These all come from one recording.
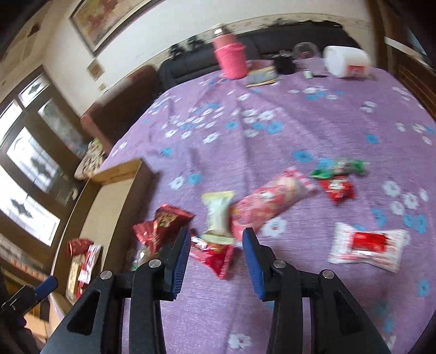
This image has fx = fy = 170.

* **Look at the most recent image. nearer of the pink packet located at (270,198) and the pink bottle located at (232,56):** The pink packet
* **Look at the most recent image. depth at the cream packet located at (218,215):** 15.7 cm
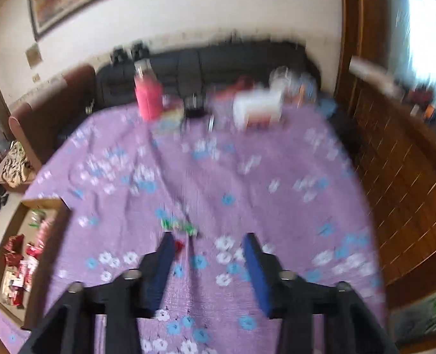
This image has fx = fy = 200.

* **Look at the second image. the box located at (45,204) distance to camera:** 34.6 cm
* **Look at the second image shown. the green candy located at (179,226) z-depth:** 31.9 cm
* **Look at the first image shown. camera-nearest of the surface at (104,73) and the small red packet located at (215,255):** The small red packet located at (215,255)
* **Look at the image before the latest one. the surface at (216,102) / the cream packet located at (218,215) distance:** 30.6 cm
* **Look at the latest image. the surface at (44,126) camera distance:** 101.0 cm
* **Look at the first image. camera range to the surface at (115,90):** 108.1 cm
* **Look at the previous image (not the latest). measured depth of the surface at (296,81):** 29.9 cm
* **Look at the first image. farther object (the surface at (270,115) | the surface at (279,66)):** The surface at (279,66)
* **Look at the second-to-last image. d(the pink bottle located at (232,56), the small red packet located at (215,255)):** 47.6 cm
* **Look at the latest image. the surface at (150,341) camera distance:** 18.4 cm
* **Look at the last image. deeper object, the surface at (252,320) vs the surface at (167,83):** The surface at (167,83)
